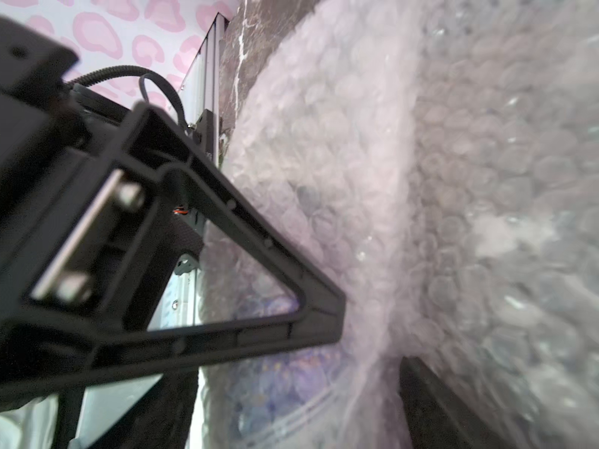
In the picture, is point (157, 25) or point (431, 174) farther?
point (157, 25)

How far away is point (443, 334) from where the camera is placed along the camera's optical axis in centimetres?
9.4

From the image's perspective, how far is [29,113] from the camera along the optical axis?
5.1cm

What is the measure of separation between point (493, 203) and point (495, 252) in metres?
0.02

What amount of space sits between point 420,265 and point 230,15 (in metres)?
0.52

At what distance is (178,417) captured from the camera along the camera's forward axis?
3.17 inches

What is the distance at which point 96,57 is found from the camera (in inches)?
18.28

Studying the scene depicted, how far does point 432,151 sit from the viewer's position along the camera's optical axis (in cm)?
11.2

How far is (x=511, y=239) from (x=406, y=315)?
0.149 feet

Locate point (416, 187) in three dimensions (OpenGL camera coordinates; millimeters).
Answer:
(53, 15, -114)

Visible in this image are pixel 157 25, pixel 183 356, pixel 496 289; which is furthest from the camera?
pixel 157 25

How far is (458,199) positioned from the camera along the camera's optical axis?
0.10 metres

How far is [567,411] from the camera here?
0.07 m

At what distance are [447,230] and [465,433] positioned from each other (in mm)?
63

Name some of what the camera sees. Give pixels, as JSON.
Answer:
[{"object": "dark purple bottle", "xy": [284, 389]}]

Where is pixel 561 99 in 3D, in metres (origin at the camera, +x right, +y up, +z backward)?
(0.088, 0.039, -0.085)

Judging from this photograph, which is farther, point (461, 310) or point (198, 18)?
point (198, 18)

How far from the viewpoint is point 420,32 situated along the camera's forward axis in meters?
0.13
